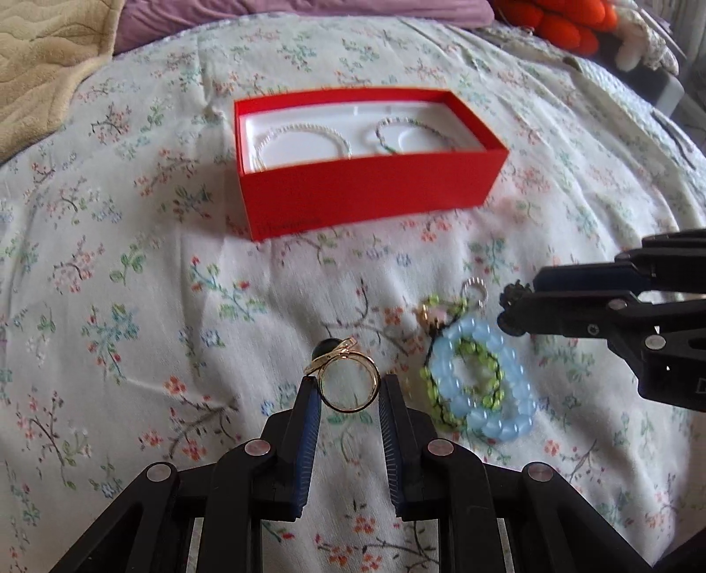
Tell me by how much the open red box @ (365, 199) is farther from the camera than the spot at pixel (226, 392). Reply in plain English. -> Along the viewing axis, the open red box @ (365, 199) lies beyond the spot at pixel (226, 392) by 5.2 centimetres.
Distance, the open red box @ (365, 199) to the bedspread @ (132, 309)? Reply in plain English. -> The actual distance between the open red box @ (365, 199) and the bedspread @ (132, 309) is close to 16.1 centimetres.
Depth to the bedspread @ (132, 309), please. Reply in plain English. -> The bedspread @ (132, 309) sits 16.2 centimetres from the camera.
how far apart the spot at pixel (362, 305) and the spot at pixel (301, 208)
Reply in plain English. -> The actual distance between the spot at pixel (362, 305) and the spot at pixel (301, 208) is close to 6.9 centimetres.
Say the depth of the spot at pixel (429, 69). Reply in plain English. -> From the lens, the spot at pixel (429, 69) is about 34.0 centimetres away.
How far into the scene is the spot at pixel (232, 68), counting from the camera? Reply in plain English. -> The distance from the camera to the spot at pixel (232, 68) is 28.1 centimetres.
